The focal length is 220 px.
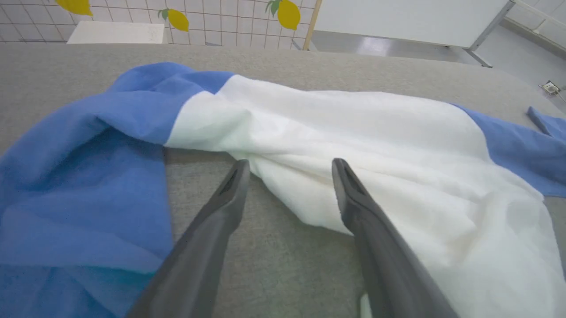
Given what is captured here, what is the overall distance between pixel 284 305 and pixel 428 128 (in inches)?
6.94

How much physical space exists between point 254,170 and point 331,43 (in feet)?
3.508

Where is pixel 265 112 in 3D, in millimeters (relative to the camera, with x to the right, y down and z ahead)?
(-12, -29, 164)

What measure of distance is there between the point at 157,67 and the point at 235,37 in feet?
2.126

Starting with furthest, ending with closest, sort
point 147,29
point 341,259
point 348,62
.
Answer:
point 147,29 > point 348,62 > point 341,259

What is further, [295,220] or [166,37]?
[166,37]

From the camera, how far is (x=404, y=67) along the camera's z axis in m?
0.336

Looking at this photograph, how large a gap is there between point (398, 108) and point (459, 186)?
76mm

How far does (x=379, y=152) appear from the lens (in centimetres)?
17.2

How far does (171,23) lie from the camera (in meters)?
0.645

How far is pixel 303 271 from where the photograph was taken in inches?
4.82

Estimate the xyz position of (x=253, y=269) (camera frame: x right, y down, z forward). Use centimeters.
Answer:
(-1.5, 6.5, 11.8)

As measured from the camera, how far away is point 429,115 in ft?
0.604

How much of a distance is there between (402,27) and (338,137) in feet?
3.918

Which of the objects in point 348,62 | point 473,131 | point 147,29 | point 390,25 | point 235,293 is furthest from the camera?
point 390,25

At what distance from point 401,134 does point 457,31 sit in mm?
1432

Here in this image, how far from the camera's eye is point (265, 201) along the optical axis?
0.142 metres

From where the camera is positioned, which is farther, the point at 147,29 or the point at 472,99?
the point at 147,29

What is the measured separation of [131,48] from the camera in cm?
22.1

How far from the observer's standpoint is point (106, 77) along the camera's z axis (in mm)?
185

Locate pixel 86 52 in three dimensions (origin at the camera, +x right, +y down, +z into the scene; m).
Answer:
(-0.190, -0.096, 0.203)

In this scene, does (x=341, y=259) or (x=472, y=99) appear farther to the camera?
(x=472, y=99)

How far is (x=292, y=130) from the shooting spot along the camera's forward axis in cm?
16.0
